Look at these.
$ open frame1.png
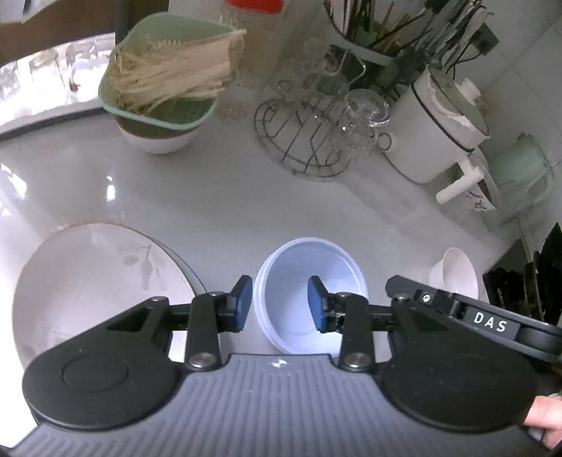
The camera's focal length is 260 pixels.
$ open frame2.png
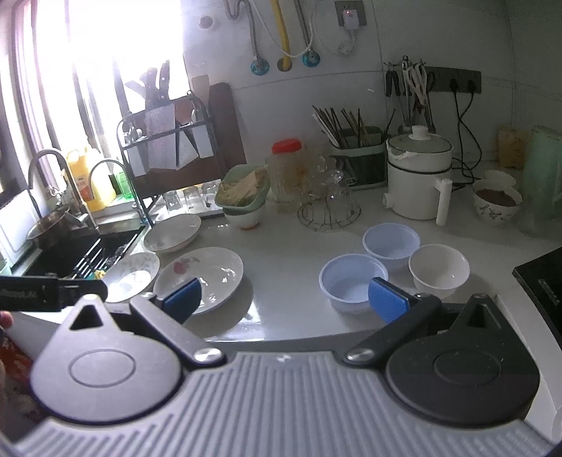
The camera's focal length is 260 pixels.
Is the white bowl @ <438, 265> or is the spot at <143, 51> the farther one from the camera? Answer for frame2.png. The spot at <143, 51>, I'd say.
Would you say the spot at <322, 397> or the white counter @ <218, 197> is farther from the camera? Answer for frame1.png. The white counter @ <218, 197> is the more distant one.
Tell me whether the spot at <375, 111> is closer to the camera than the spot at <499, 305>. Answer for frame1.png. Yes.
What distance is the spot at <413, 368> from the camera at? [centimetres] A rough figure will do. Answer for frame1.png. Roughly 5 cm.
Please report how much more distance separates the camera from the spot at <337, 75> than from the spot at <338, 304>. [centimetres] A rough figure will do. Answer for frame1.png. Approximately 20 cm.
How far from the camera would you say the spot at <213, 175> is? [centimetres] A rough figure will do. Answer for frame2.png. Depth: 75 cm.
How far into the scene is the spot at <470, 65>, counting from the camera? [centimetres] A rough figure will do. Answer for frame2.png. Maybe 63 cm.
